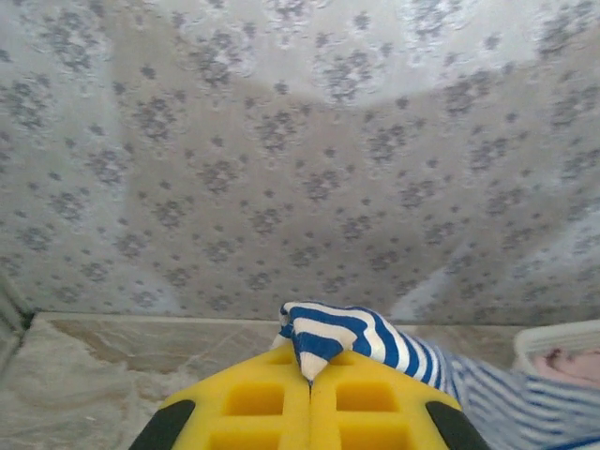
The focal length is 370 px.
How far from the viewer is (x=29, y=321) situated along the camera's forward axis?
569mm

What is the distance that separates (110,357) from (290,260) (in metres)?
0.304

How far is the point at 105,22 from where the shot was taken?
0.942ft

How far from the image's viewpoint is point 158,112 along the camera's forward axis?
34.6 centimetres

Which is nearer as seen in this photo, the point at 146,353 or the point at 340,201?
the point at 340,201

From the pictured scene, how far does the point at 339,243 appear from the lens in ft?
1.633

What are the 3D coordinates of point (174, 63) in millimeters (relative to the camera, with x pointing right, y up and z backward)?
(-111, 139, -314)

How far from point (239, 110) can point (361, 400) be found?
0.320 m

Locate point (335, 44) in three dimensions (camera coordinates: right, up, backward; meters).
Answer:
(0.026, 0.153, -0.309)

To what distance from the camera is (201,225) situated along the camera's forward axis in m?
0.459

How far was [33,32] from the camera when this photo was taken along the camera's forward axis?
0.953 ft

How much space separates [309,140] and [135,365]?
1.370 ft

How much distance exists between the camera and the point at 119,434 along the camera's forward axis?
0.473m

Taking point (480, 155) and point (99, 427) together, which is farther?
point (99, 427)

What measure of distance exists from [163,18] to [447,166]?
0.314 metres

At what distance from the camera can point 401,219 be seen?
469 mm

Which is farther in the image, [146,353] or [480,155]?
[146,353]

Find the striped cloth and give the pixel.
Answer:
(342,333)
